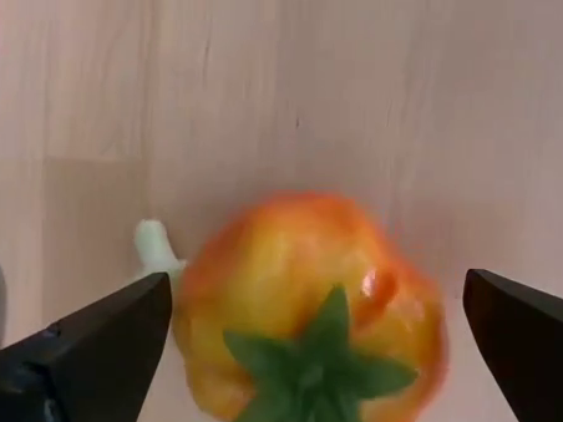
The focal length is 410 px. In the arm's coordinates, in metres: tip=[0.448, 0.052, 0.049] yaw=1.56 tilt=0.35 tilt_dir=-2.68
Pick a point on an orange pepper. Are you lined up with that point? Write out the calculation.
Orange pepper: at (304, 244)
Spot straight below the gripper: (314, 295)
Offset right in the image ≈ -0.002 m
Offset up in the image ≈ 0.014 m
Image right, in the arm's axes = (cos(yaw), sin(yaw)) = (cos(1.56), sin(1.56)) = (0.011, 1.000)
Image up, in the arm's axes = (-sin(yaw), cos(yaw)) = (-1.000, 0.011)
Move = offset right × image right + offset up × image up = -0.002 × (0.011, 1.000) + 0.014 × (-1.000, 0.011) = (-0.014, -0.002) m
Target = tip + move = (0.448, 0.052) + (-0.014, -0.002) = (0.434, 0.050) m
Distance to move = √((-0.014)² + (-0.002)²) = 0.014 m
Lined up (within 0.02 m)? 0.014 < 0.02, so yes
